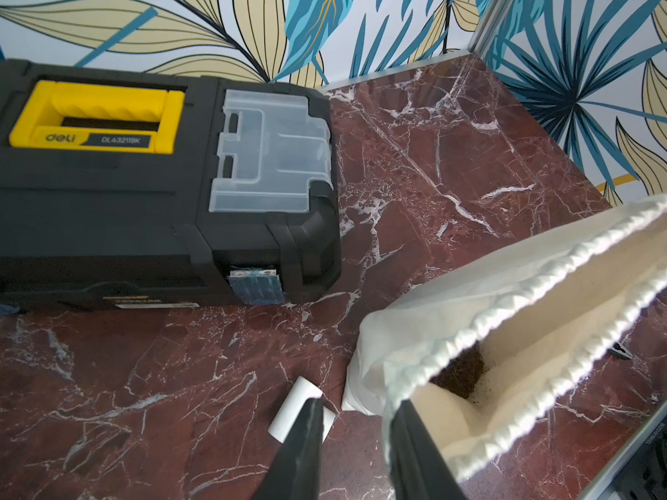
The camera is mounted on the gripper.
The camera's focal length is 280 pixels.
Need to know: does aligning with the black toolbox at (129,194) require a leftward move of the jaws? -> yep
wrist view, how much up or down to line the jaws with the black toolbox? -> 1.0 inches up
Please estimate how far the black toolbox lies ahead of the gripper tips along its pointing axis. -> approx. 6.0 inches
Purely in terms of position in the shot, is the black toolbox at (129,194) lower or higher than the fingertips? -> higher
